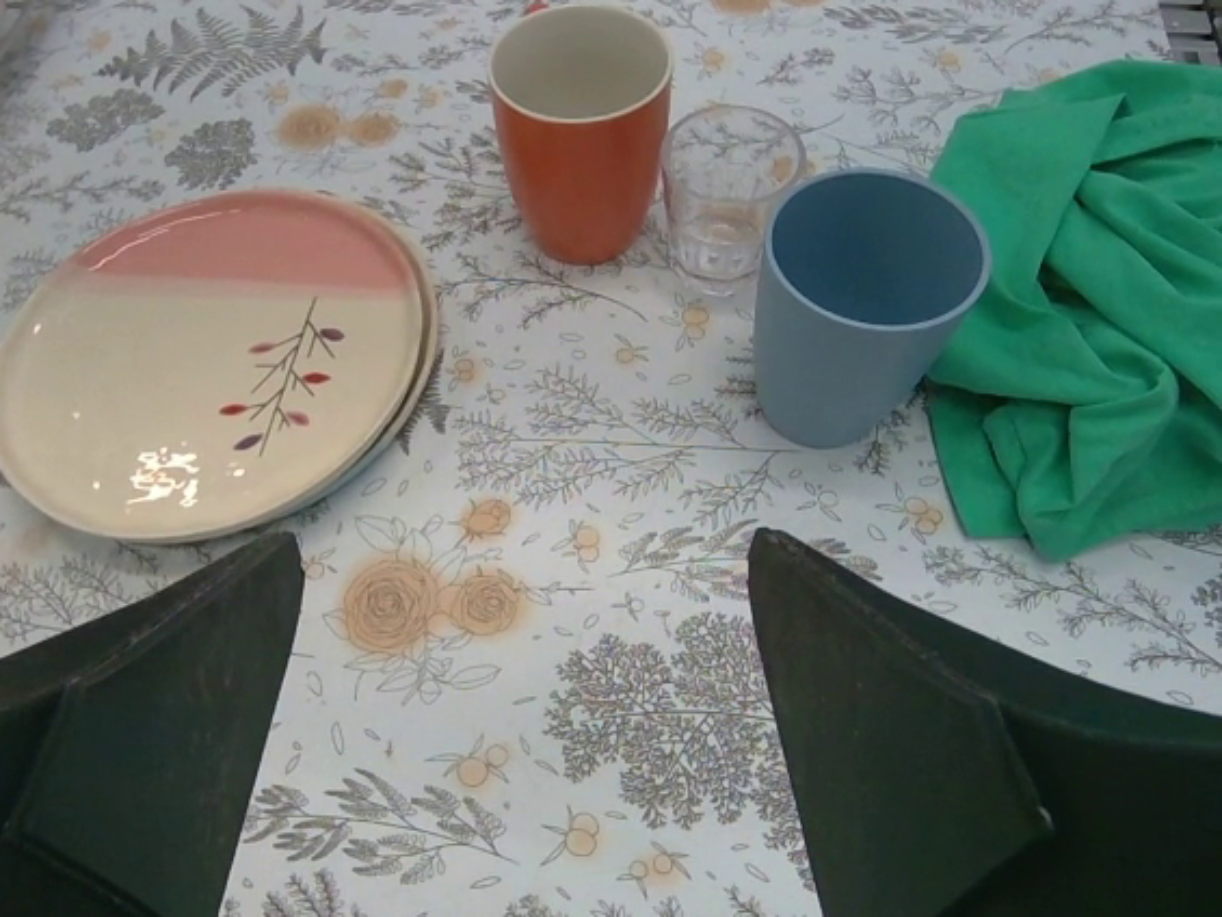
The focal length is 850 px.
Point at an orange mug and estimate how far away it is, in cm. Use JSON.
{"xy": [580, 74], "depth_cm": 40.6}
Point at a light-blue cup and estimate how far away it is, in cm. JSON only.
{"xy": [879, 260], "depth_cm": 34.3}
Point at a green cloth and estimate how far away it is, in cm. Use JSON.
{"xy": [1076, 409], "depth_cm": 31.5}
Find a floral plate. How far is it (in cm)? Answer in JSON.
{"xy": [200, 373], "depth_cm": 39.8}
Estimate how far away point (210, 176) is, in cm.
50.2
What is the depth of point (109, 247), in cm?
44.5
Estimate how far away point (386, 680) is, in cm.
34.4
